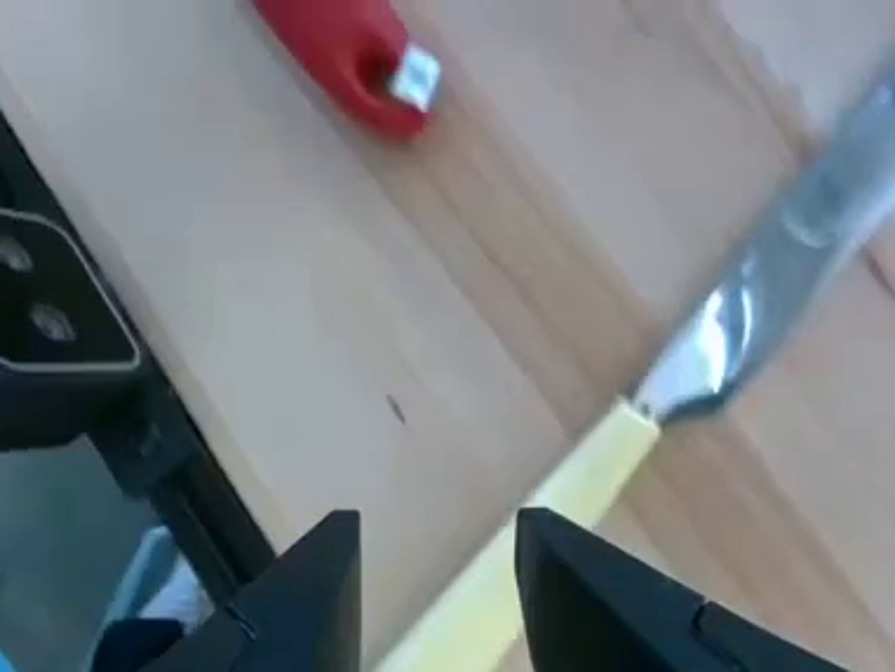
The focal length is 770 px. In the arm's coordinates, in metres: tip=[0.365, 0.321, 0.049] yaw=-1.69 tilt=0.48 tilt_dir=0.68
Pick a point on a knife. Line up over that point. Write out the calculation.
Knife: pixel (738, 353)
Where the gripper would land: (520, 498)
Offset right in the picture ≈ 0.041 m
Offset up in the picture ≈ 0.029 m
Picture right, in the arm's axes = (cos(yaw), sin(yaw)) = (cos(-1.69), sin(-1.69)) = (-0.119, -0.993)
Picture up, in the arm's axes = (-sin(yaw), cos(yaw)) = (0.993, -0.119)
Move = offset right · picture right + offset up · picture up = 0.041 · (-0.119, -0.993) + 0.029 · (0.993, -0.119) = (0.024, -0.044) m
Target = tip + move = (0.365, 0.321) + (0.024, -0.044) = (0.389, 0.277) m
Length of the move = √(0.024² + (-0.044)²) = 0.050 m
Lined up already (within 0.02 m)? 0.050 ≥ 0.02, so no
